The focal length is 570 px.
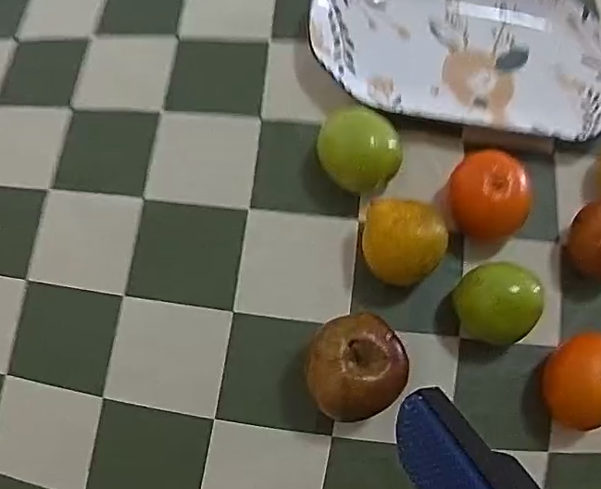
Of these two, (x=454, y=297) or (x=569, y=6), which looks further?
(x=569, y=6)

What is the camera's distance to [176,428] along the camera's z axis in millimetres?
365

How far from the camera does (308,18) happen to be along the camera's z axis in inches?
18.03

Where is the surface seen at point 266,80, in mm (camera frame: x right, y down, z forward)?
(-24, -131, 441)

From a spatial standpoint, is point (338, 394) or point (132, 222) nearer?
point (338, 394)

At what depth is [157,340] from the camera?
382 millimetres

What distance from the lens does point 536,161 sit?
0.424 metres

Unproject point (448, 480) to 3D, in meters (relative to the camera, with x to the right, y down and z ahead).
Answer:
(0.031, 0.045, 0.102)

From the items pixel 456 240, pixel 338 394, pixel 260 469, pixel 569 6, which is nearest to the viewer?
pixel 338 394

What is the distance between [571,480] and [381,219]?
0.786 ft

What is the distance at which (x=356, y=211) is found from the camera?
0.410 metres

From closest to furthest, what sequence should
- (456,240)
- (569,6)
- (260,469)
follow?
(260,469)
(456,240)
(569,6)

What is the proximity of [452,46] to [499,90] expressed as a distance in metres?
0.053

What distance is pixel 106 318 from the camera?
15.16 inches

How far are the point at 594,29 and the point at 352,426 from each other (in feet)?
1.275

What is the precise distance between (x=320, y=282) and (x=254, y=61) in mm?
188

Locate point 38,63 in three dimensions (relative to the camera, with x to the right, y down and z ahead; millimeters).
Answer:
(-227, -163, 447)

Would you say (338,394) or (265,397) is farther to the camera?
(265,397)

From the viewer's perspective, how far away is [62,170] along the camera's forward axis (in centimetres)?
41.7

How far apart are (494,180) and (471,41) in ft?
0.468

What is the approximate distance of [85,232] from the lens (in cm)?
40.3

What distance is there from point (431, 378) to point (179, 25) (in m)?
0.348

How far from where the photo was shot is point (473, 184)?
14.95 inches
